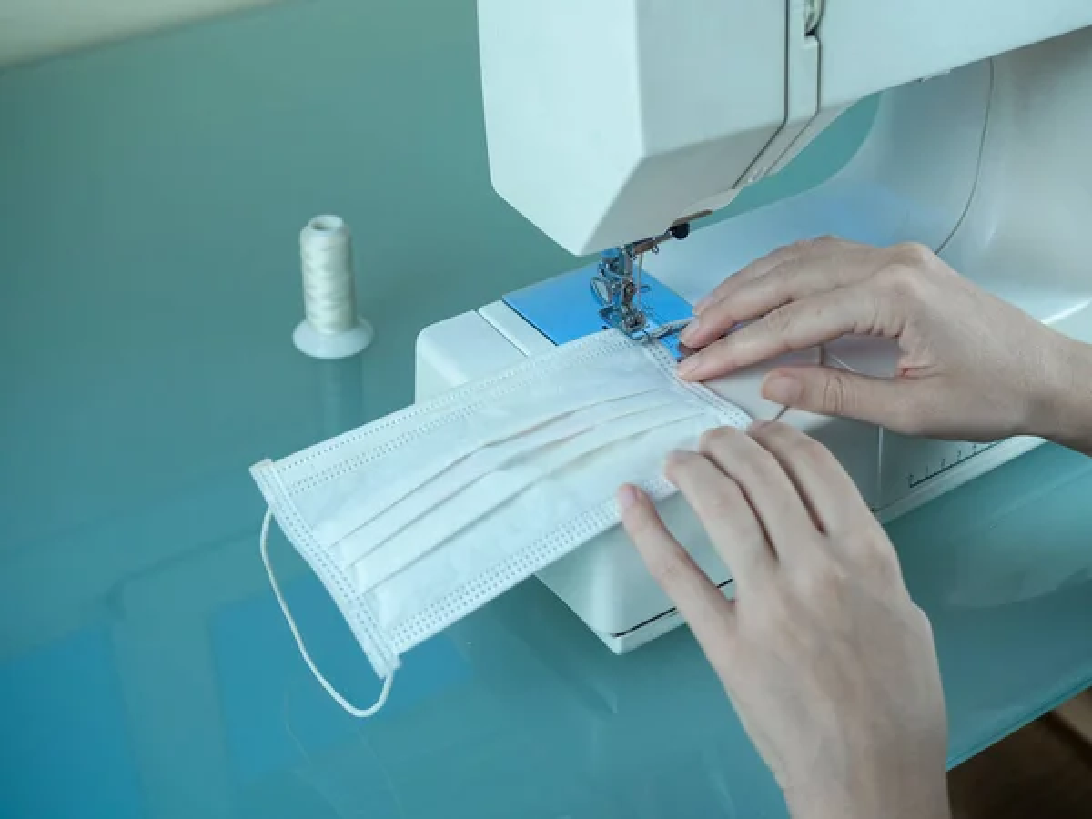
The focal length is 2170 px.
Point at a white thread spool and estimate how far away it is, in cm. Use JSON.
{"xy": [330, 293], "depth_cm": 91.7}
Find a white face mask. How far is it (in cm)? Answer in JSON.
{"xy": [481, 488], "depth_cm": 73.7}
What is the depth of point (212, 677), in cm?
77.8
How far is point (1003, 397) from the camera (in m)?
0.77
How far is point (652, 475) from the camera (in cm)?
74.5
